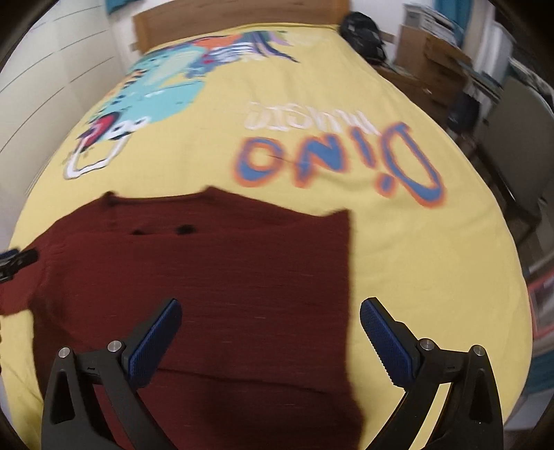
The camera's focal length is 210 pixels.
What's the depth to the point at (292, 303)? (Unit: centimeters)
Judging by eye, the point at (292, 303) is 18.3cm from the camera.
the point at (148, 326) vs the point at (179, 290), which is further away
When the point at (148, 326) and the point at (179, 290) are compared by camera distance, the farther is the point at (179, 290).
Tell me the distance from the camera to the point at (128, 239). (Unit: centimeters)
The point at (128, 239) is at a depth of 22.3cm.
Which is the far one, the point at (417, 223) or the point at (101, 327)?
Between the point at (417, 223) and the point at (101, 327), the more distant from the lens is the point at (417, 223).
